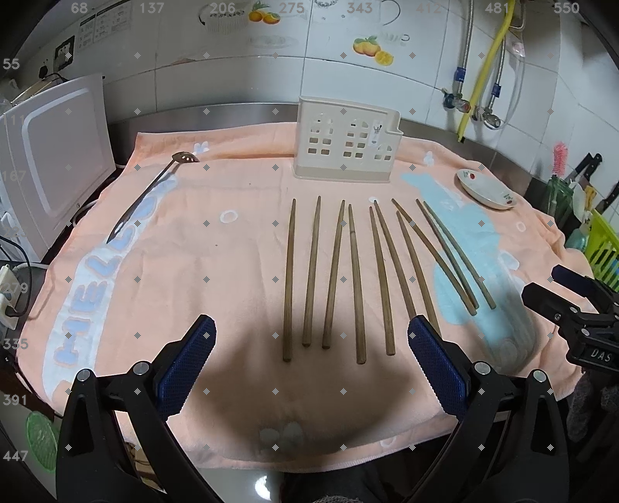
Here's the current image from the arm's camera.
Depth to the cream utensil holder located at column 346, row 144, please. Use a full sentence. In camera coordinates, the cream utensil holder located at column 346, row 144 has a depth of 37.6 centimeters.
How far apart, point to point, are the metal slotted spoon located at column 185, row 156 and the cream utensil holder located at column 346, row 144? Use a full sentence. From the metal slotted spoon located at column 185, row 156 to the cream utensil holder located at column 346, row 144 it is 29.7 centimeters.
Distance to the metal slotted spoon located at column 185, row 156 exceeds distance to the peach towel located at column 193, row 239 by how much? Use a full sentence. The extra depth of the metal slotted spoon located at column 185, row 156 over the peach towel located at column 193, row 239 is 11.7 centimeters.
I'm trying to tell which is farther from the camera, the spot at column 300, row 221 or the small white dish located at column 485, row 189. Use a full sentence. As for the spot at column 300, row 221 and the small white dish located at column 485, row 189, the farther away is the small white dish located at column 485, row 189.
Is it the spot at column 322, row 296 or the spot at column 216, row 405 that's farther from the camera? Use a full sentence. Between the spot at column 322, row 296 and the spot at column 216, row 405, the one lying at greater depth is the spot at column 322, row 296.
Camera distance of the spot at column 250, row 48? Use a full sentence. The camera depth at the spot at column 250, row 48 is 34.4 centimeters.
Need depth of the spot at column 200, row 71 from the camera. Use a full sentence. From the viewpoint of this photo, the spot at column 200, row 71 is 35.4 centimeters away.
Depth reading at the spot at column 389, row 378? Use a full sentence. The camera sees the spot at column 389, row 378 at a depth of 17.1 centimeters.
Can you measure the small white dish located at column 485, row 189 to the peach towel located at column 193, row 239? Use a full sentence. Taking depth into account, the small white dish located at column 485, row 189 and the peach towel located at column 193, row 239 are 68.6 centimeters apart.
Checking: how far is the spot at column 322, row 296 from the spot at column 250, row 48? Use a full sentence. The spot at column 250, row 48 lies at a distance from the spot at column 322, row 296 of about 48.7 centimeters.
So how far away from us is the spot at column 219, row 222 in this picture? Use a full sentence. In camera coordinates, the spot at column 219, row 222 has a depth of 29.4 centimeters.
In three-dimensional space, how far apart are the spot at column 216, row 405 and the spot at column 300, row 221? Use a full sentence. The vector from the spot at column 216, row 405 to the spot at column 300, row 221 has a length of 23.9 centimeters.
